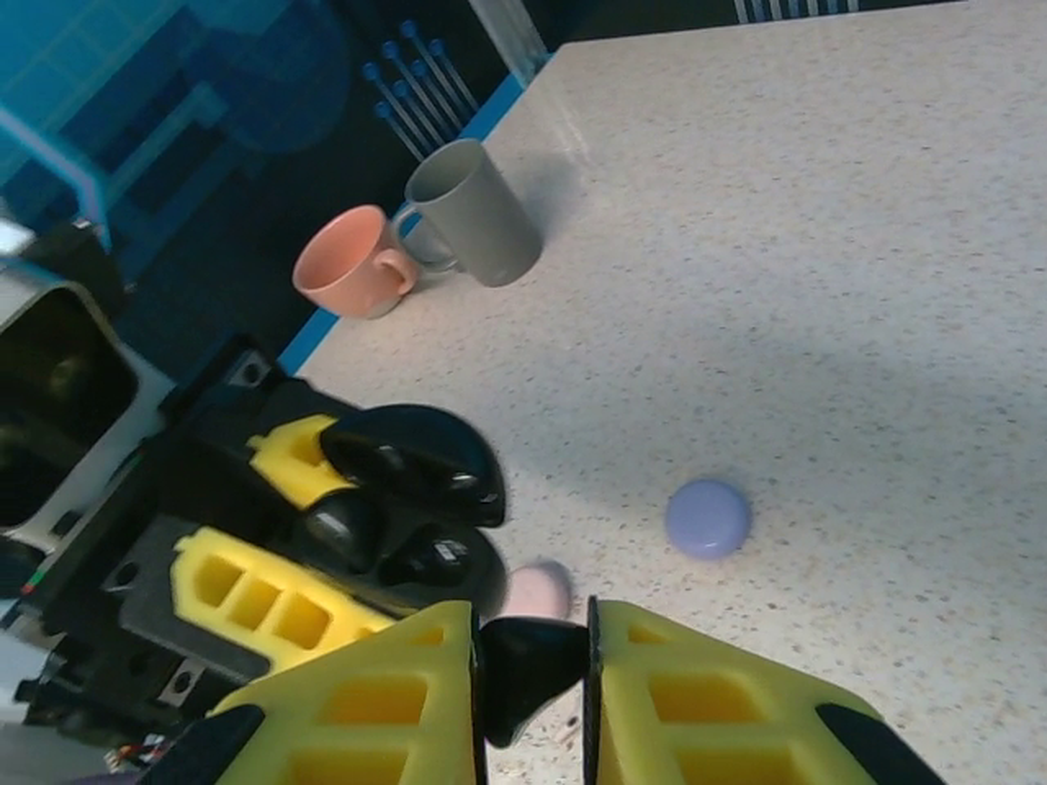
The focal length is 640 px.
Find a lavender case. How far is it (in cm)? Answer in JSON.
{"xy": [709, 519], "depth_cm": 36.9}
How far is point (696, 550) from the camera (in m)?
0.37
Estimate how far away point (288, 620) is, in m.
0.14
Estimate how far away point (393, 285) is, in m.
0.66
